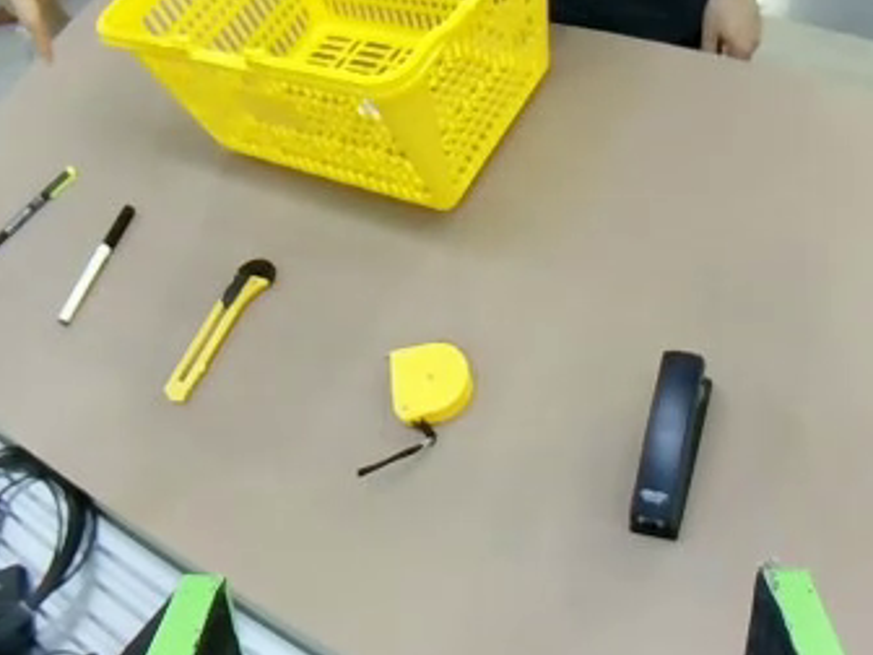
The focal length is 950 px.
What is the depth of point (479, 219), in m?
0.779
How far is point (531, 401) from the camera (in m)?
0.674
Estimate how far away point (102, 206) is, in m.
0.912
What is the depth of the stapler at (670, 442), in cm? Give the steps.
Actual size ≈ 12.1 cm
Edges: (652, 537), (689, 351)
Apparent size = √((689 − 652)² + (537 − 351)²) = 190 px
Depth = focal length × actual size ÷ apparent size = 950 × 12.1 ÷ 190 = 60.5 cm
